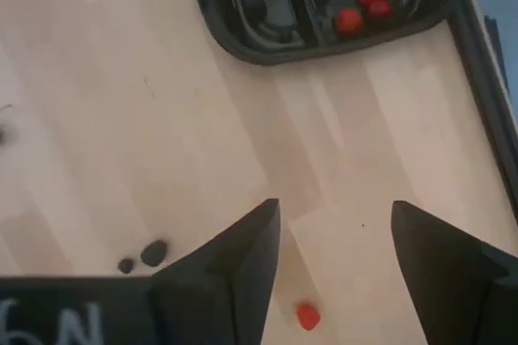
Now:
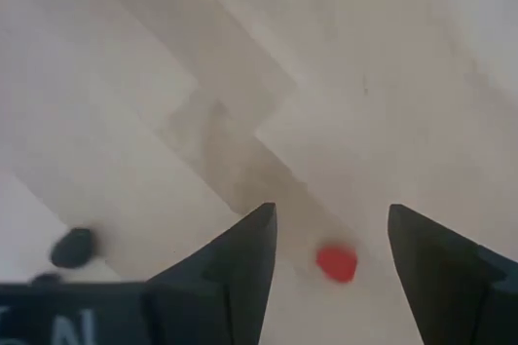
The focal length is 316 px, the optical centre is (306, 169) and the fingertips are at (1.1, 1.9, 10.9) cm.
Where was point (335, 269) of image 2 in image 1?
[305, 319]
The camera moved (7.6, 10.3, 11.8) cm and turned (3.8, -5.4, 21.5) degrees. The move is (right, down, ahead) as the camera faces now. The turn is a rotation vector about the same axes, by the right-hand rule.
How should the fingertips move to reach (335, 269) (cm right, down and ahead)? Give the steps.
Same point in image 1: (305, 319)
Lens distortion: small
Without the rotation = (305, 319) rotated by (-3.8, 5.4, -21.5) degrees = (396, 331)
Disparity in y = 331 - 269 = 62 px
Pixels from centre = 331 - 169 = 162 px
Depth = (focal length * move down - pixels from centre * move ahead) / disparity = (316 * 10.3 - 162 * 11.8) / 62 = (3254.8 - 1911.6) / 62 = 1343.2 / 62 = 21.7 cm
Right of the camera = (x - centre x) * depth / focal length = (335 - 306) * 21.7 / 316 = 2.0 cm
Down from the camera = (y - centre y) * depth / focal length = (269 - 169) * 21.7 / 316 = 6.9 cm
From the fingertips = (right, down, depth) - fingertips = (2.0, 6.9, 21.7) - (1.1, 1.9, 10.9) = (0.9, 5.0, 10.8) cm
Between the fingers? no
